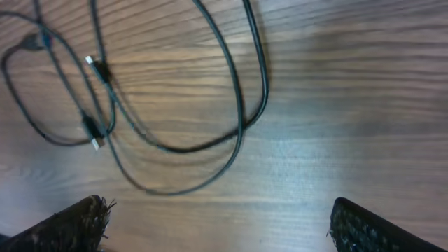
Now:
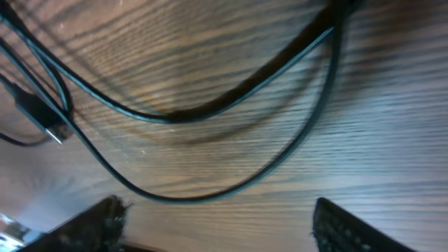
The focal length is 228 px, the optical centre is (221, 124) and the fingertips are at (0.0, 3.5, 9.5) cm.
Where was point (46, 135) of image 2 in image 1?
[84, 141]
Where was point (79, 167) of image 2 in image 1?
[88, 167]
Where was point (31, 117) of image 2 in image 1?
[87, 131]
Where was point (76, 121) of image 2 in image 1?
[111, 139]
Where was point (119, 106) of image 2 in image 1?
[144, 138]
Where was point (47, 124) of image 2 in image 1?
[95, 136]
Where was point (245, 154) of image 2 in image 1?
[200, 175]
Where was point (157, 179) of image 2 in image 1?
[144, 184]
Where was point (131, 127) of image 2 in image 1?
[142, 149]
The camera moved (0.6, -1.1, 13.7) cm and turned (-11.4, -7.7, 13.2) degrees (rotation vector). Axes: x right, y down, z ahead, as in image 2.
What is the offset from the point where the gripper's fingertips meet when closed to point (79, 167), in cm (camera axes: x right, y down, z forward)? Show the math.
In image 1: (88, 167)
Lens distortion: small
Without the rotation = (88, 167) rotated by (11.4, 7.7, -13.2) degrees = (136, 143)
Parallax in x = 136 - 79 = 57 px
Pixels from centre = 136 - 221 = -85 px
Depth = (focal length * move right - pixels from centre * move ahead) / parallax = (228 * 0.6 - (-85) * 13.7) / 57 = (136.8 - (-1164.5)) / 57 = 1301.3 / 57 = 22.8 cm
Right of the camera: about -14.4 cm
Down from the camera: about 4.3 cm
From the fingertips = (right, down, depth) - fingertips = (-14.4, 4.3, 22.8) - (0.0, 3.5, 9.5) = (-14.4, 0.8, 13.3) cm
Would the fingertips close on that exact spot? no
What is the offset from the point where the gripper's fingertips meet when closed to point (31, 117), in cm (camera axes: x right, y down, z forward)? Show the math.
In image 1: (87, 131)
Lens distortion: small
Without the rotation = (87, 131) rotated by (11.4, 7.7, -13.2) degrees = (125, 112)
Parallax in x = 125 - 31 = 94 px
Pixels from centre = 125 - 221 = -96 px
Depth = (focal length * move right - pixels from centre * move ahead) / parallax = (228 * 0.6 - (-96) * 13.7) / 94 = (136.8 - (-1315.2)) / 94 = 1452 / 94 = 15.4 cm
Right of the camera: about -13.1 cm
Down from the camera: about -0.5 cm
From the fingertips = (right, down, depth) - fingertips = (-13.1, -0.5, 15.4) - (0.0, 3.5, 9.5) = (-13.1, -4.0, 5.9) cm
Would the fingertips close on that exact spot? no
